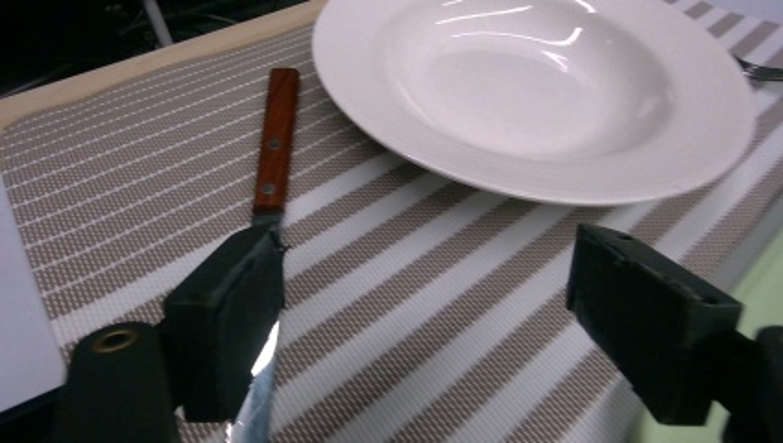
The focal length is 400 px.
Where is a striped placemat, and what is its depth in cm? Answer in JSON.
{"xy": [438, 351], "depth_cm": 14.4}
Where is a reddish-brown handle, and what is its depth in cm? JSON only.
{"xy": [283, 78], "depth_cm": 21.4}
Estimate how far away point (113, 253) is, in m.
0.161
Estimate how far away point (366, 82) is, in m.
0.186
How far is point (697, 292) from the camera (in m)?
0.065
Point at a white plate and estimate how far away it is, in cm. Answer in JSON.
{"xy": [569, 102], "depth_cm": 22.1}
